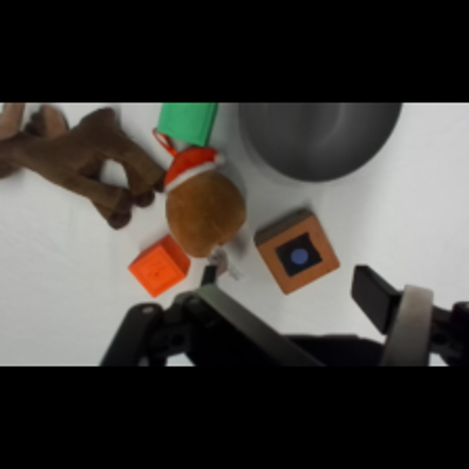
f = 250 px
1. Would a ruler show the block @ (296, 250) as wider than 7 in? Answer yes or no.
no
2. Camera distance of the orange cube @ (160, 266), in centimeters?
About 33.8 cm from the camera.
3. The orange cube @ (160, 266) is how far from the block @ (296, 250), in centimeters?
Approximately 18.5 cm.
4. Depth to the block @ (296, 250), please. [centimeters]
The depth is 34.6 cm.
